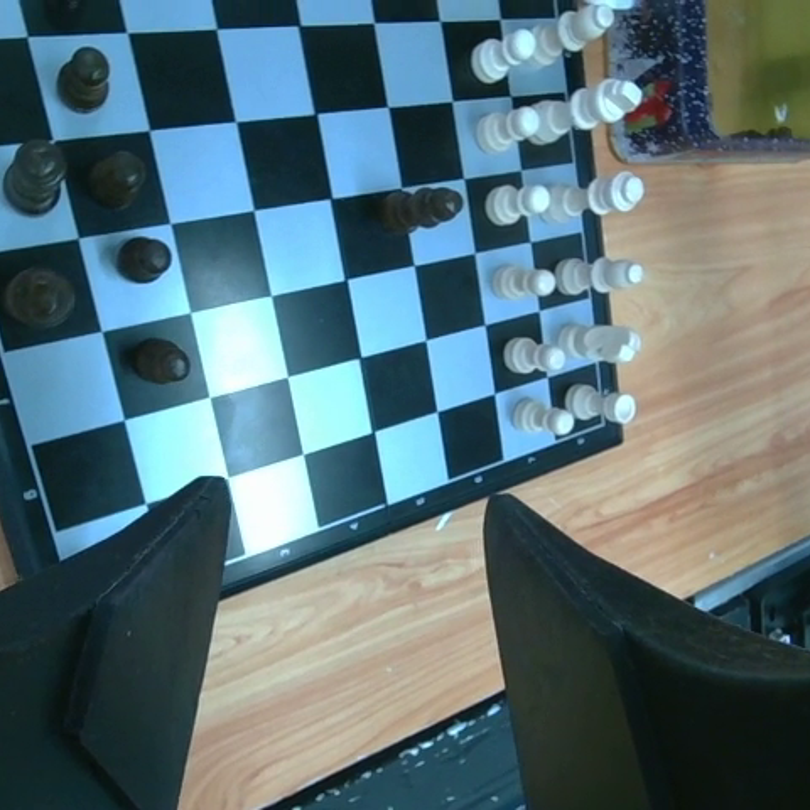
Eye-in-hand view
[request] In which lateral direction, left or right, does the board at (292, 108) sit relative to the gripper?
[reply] I'm going with left.
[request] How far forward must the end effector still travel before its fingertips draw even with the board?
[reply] About 18.0 centimeters.
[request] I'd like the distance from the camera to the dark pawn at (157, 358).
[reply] It's about 24.2 centimeters away.
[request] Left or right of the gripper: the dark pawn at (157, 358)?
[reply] The dark pawn at (157, 358)? left.
